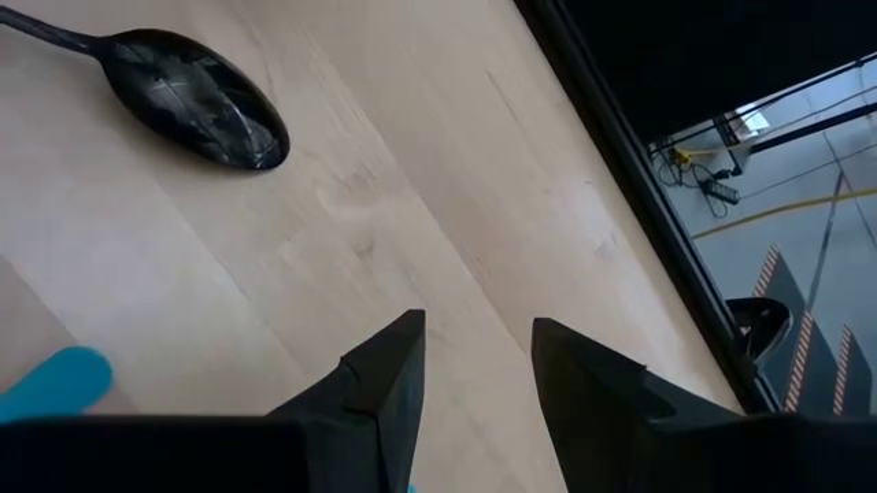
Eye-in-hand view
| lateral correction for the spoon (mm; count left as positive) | +102 |
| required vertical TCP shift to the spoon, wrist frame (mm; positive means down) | -56 |
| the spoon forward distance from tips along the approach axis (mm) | 68 |
